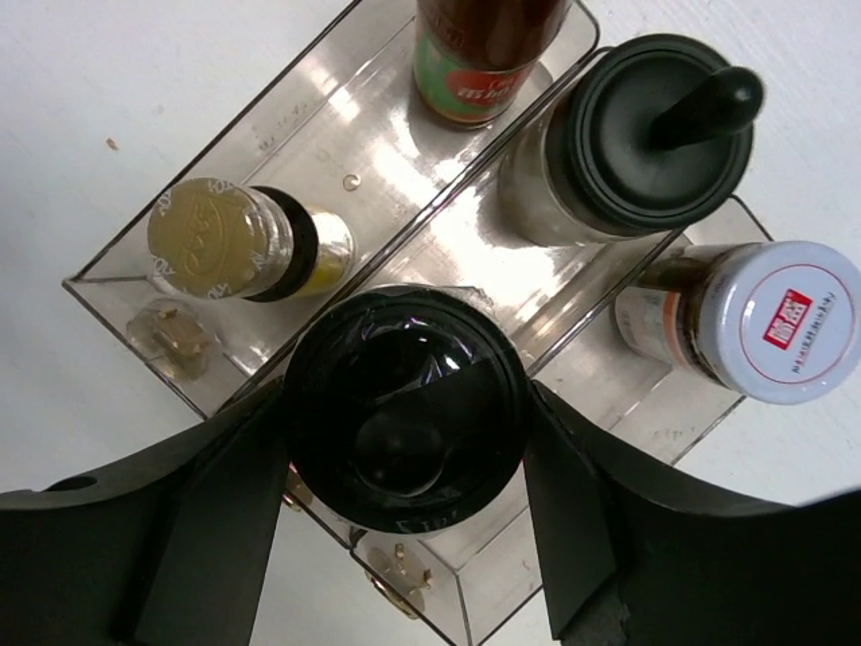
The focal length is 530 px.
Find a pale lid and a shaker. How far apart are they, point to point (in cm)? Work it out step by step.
Pale lid: at (778, 315), depth ≈ 19.0 cm
Shaker: at (641, 151), depth ≈ 16.6 cm
Offset across the image ≈ 7.9 cm
Depth offset = 19.0 − 16.6 = 2.4 cm
Distance = √(offset across the image² + depth offset²) = √(7.9² + 2.4²) = 8.3 cm
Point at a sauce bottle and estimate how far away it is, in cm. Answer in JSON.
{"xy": [479, 47], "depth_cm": 17.0}
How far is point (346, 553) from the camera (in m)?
0.296
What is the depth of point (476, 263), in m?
0.279
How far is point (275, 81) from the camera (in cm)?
20.6
